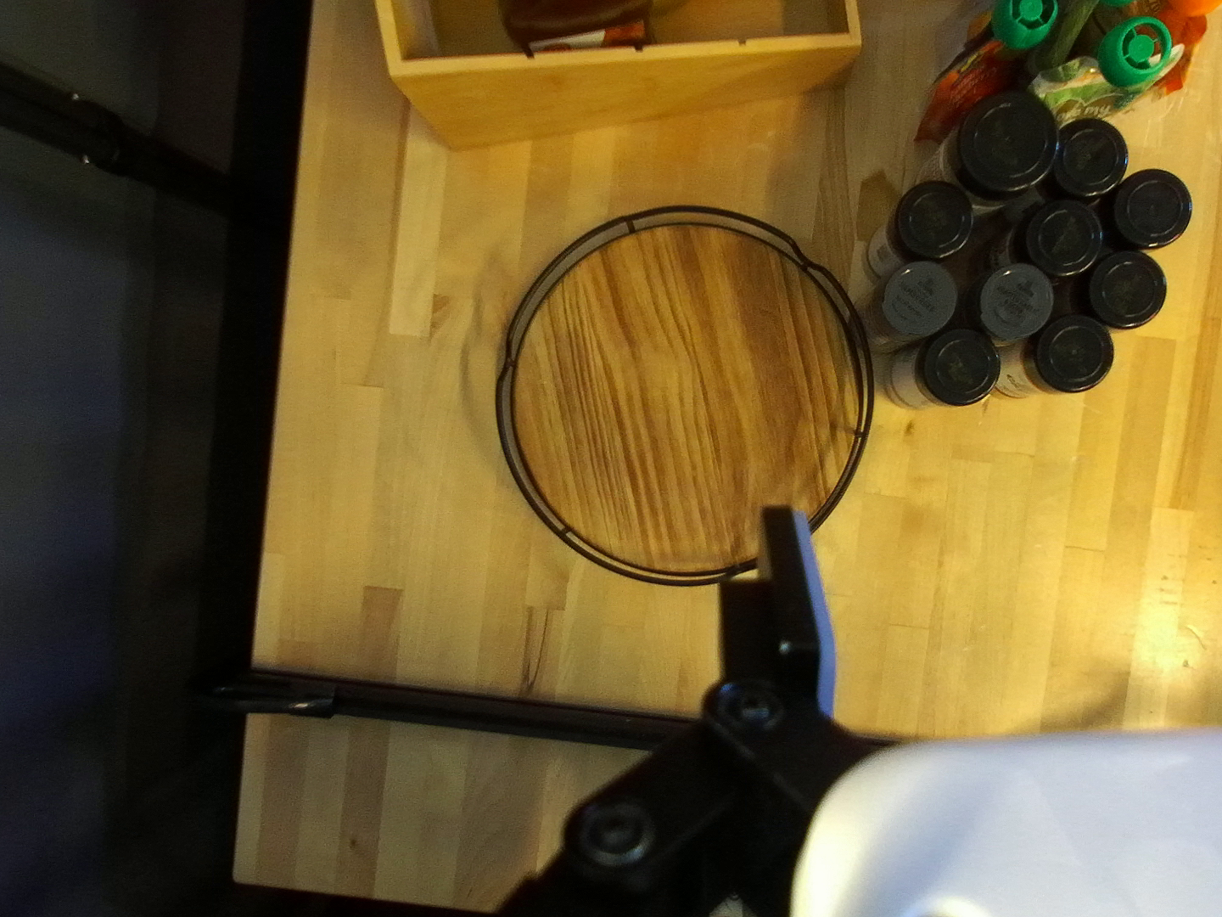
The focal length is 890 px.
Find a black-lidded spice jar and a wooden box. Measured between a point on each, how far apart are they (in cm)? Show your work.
Black-lidded spice jar: at (923, 233), depth ≈ 49.6 cm
Wooden box: at (742, 49), depth ≈ 51.6 cm
Gap in the image plane ≈ 15.0 cm
Depth gap = 51.6 - 49.6 = 2.0 cm
Total distance = √(gap in the image plane² + depth gap²) = √(15.0² + 2.0²) = 15.1 cm
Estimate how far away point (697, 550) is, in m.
0.592
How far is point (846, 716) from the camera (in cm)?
62.1
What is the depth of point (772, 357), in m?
0.584
